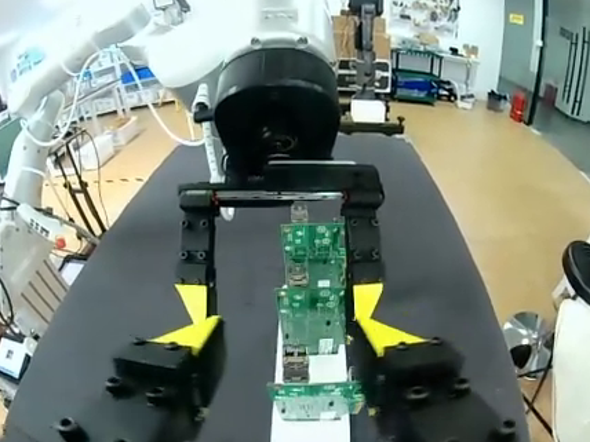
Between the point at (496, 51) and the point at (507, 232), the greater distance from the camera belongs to the point at (496, 51).
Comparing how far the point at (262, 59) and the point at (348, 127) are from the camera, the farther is the point at (348, 127).
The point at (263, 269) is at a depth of 42.6 centimetres.
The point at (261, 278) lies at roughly 41.2 centimetres from the camera.
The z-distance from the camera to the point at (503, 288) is 116.2 centimetres.
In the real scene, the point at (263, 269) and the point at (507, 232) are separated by 170.2 centimetres, point to point.
